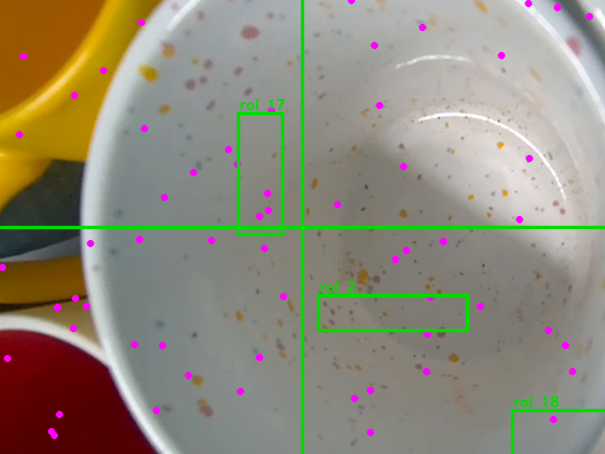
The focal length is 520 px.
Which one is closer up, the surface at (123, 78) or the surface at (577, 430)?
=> Closer: the surface at (577, 430)
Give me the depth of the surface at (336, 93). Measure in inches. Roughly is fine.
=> The depth is 5 inches.
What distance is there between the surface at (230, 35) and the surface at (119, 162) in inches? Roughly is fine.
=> Best guess: 1 inch.
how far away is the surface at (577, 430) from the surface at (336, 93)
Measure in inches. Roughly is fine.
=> ~3 inches
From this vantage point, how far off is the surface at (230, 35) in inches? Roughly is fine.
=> Estimated at 4 inches.
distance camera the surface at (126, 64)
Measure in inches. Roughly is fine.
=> About 4 inches from the camera.
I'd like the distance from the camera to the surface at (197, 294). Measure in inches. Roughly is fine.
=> Maybe 4 inches.
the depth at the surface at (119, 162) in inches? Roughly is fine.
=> Close to 4 inches.
